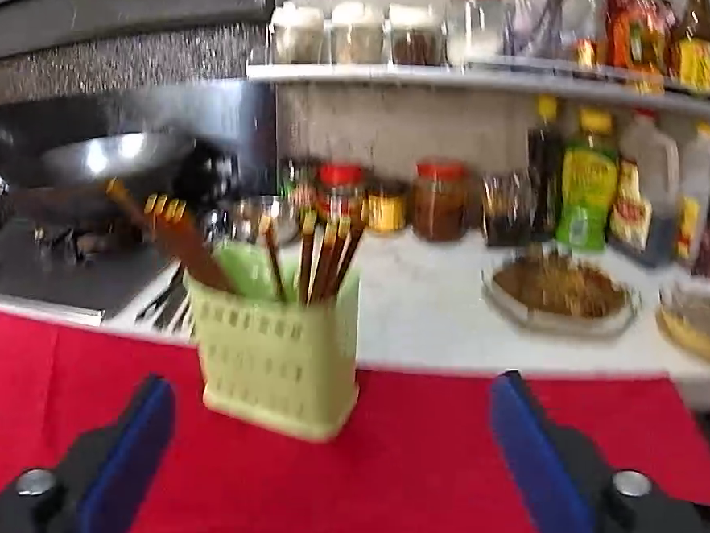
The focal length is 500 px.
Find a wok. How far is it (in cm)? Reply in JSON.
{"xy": [72, 190], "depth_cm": 60.9}
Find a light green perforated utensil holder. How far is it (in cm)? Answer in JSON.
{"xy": [277, 364], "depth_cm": 40.3}
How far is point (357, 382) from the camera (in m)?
0.49
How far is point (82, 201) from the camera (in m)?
0.64
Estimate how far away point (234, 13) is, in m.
0.77
